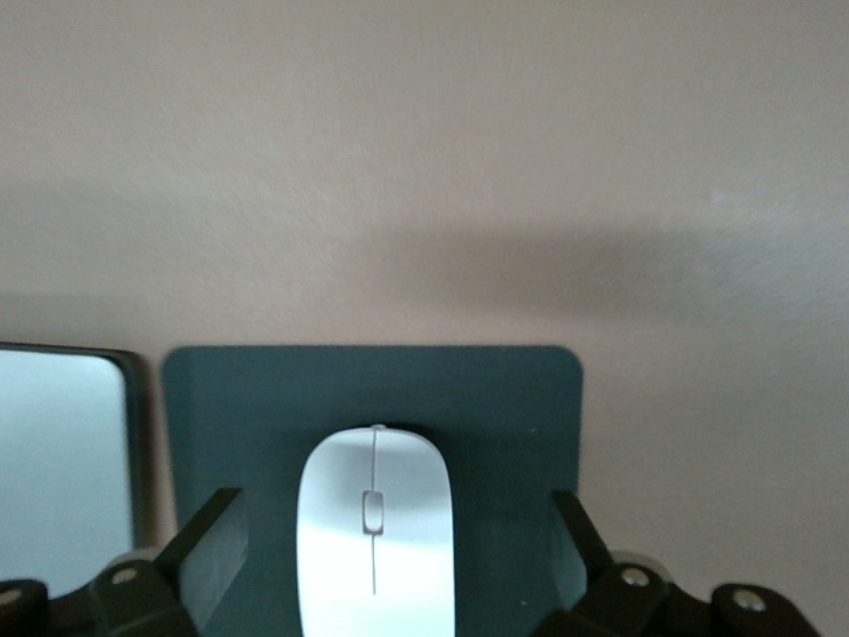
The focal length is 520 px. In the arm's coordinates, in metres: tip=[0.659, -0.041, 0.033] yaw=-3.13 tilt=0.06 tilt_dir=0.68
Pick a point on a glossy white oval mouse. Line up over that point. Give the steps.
Glossy white oval mouse: at (373, 527)
Where the gripper would land: (401, 493)
Offset right in the picture ~ -0.011 m
Offset up in the picture ~ -0.013 m
Picture right, in the arm's axes = (cos(yaw), sin(yaw)) = (cos(-3.13), sin(-3.13)) = (-1.000, -0.012)
Picture up, in the arm's axes = (-sin(yaw), cos(yaw)) = (0.012, -1.000)
Move = offset right * picture right + offset up * picture up = -0.011 * (-1.000, -0.012) + (-0.013) * (0.012, -1.000) = (0.011, 0.013) m
Target = tip + move = (0.659, -0.041) + (0.011, 0.013) = (0.670, -0.028) m
Distance to move = sqrt(0.011**2 + 0.013**2) = 0.017 m
Lined up to begin with (within 0.02 m)? 0.017 < 0.02, so yes
